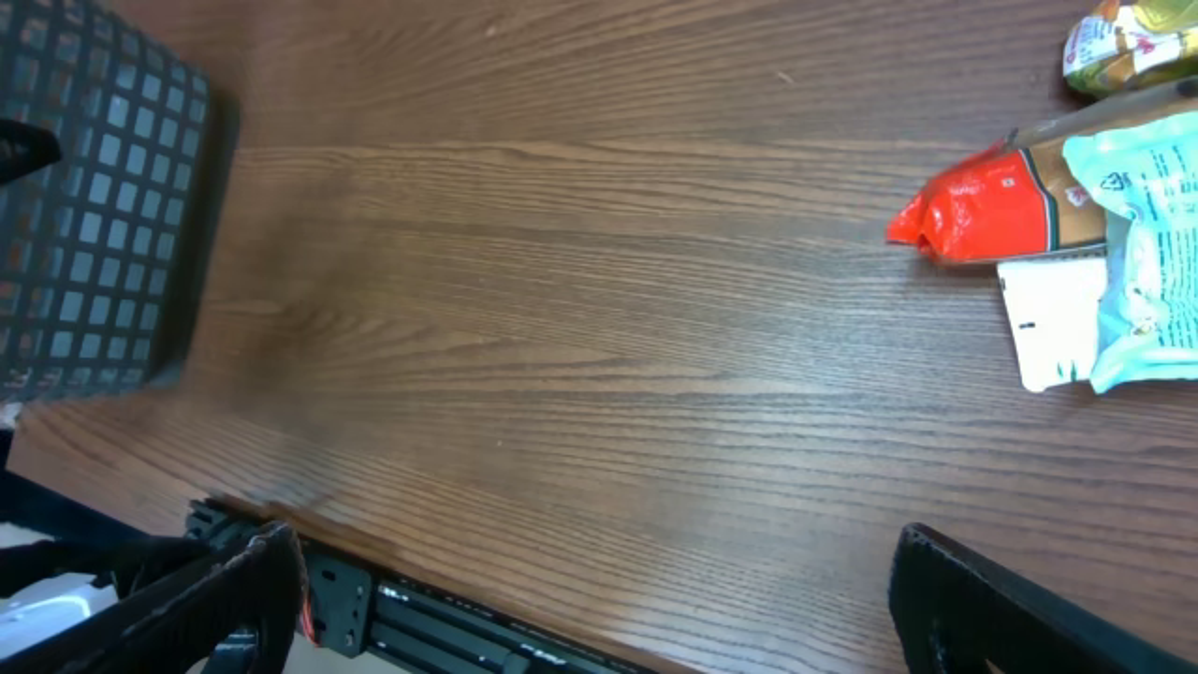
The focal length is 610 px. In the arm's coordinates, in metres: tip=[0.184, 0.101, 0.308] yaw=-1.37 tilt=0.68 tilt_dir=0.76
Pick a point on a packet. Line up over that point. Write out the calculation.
Packet: pixel (1133, 165)
Where the gripper would land: (792, 452)
Gap right in the picture ≈ 0.162 m
Gap up in the picture ≈ 0.138 m
Picture right, in the arm's axes = (cos(yaw), sin(yaw)) = (cos(-1.37), sin(-1.37)) = (0.199, -0.980)
Picture up, in the arm's axes = (-sin(yaw), cos(yaw)) = (0.980, 0.199)
Move = gap right × picture right + gap up × picture up = 0.162 × (0.199, -0.980) + 0.138 × (0.980, 0.199) = (0.167, -0.131) m
Target = tip + move = (0.184, 0.101) + (0.167, -0.131) = (0.351, -0.030) m
Length of the move = √(0.167² + (-0.131)²) = 0.212 m
Lined up before the move (within 0.02 m)? 0.212 ≥ 0.02, so no
